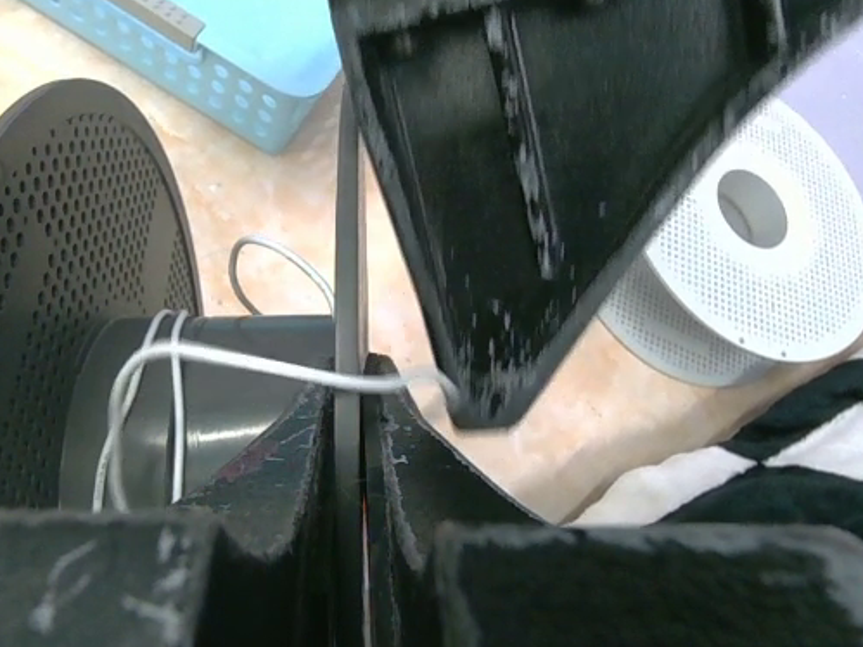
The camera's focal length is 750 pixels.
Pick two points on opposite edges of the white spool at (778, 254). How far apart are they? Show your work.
Physical size ≈ 18.6 cm
Opposite edges: (681, 380), (845, 169)
Apparent size = √((845 − 681)² + (380 − 169)²) = 267 px
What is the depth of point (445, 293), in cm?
12.3
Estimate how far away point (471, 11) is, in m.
0.109
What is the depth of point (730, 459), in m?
0.388
